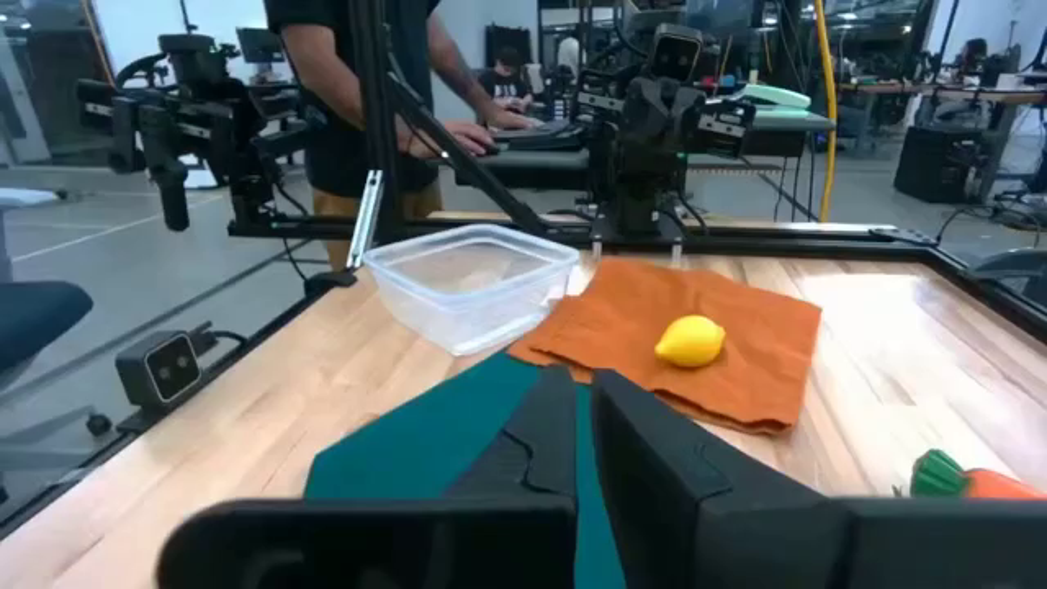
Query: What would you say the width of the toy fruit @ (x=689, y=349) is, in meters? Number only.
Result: 0.046
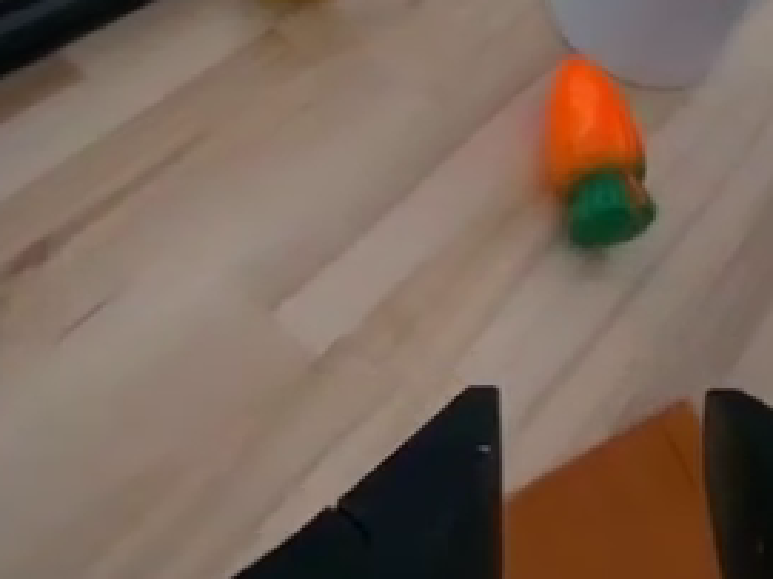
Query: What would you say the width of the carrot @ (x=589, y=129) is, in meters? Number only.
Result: 0.039
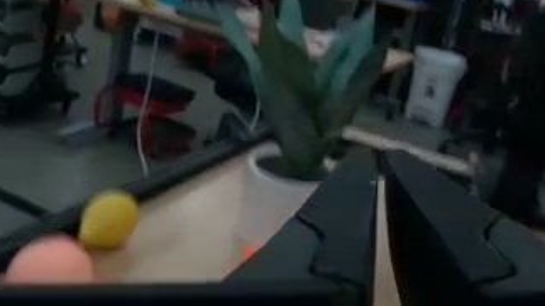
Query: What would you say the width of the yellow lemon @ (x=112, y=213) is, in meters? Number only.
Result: 0.044
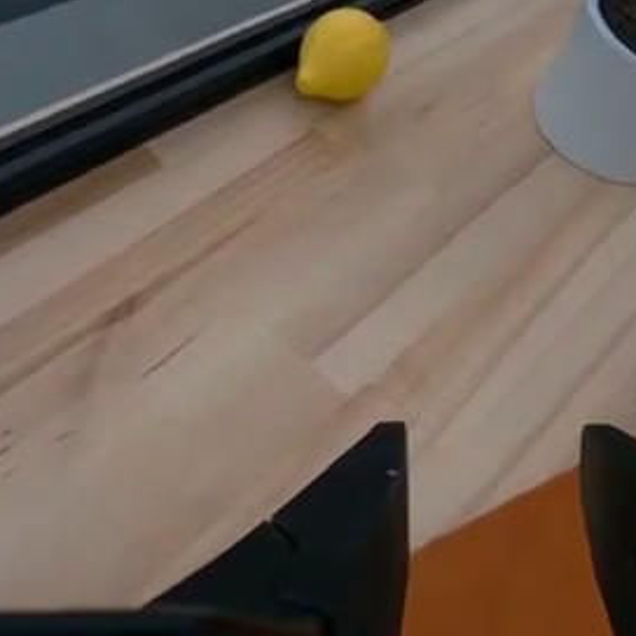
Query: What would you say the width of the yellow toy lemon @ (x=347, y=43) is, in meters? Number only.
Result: 0.043
